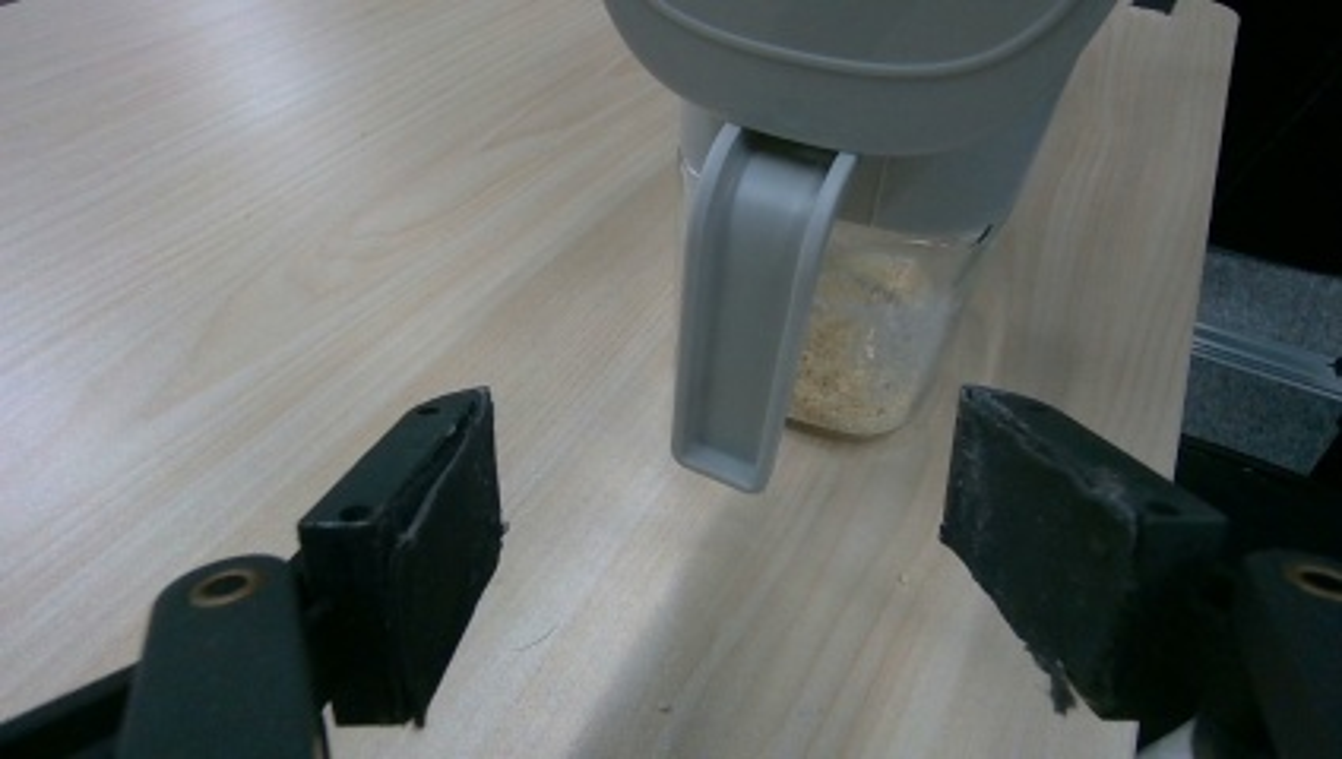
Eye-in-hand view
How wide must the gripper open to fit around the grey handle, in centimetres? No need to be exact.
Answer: About 2 centimeters
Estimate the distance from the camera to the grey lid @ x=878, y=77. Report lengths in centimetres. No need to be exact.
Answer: About 10 centimeters
